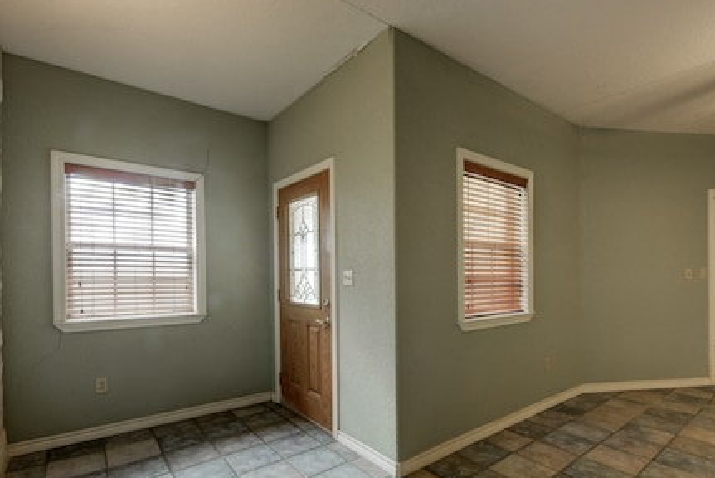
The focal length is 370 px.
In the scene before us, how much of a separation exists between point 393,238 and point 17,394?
2770mm

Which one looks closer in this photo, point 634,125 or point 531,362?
point 531,362

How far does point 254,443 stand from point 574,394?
306 cm

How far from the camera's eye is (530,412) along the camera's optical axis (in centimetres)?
299

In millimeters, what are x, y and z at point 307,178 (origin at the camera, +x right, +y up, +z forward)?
(-401, 474, 3160)

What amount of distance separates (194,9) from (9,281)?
2155 millimetres

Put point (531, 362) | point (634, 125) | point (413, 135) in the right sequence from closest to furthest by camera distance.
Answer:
point (413, 135) → point (531, 362) → point (634, 125)

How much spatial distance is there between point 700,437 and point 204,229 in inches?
169

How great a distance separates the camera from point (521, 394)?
116 inches

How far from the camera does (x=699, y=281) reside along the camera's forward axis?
3.82 metres

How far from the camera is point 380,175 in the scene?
240cm

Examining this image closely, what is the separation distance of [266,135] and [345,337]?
2.23 metres

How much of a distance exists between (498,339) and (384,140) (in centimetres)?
174

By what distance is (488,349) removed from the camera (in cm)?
273

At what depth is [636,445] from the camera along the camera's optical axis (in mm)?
2425

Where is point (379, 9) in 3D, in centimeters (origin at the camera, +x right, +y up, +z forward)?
(13, 129, 227)

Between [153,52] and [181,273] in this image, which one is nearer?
[153,52]

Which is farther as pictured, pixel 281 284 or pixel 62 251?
pixel 281 284

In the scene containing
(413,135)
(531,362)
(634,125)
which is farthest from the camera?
(634,125)

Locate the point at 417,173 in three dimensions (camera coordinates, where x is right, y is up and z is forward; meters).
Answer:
(0.39, 0.40, 2.42)

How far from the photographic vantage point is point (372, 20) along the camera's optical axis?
2379 mm

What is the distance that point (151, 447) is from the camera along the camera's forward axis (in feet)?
8.47

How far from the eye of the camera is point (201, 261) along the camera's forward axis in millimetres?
3339
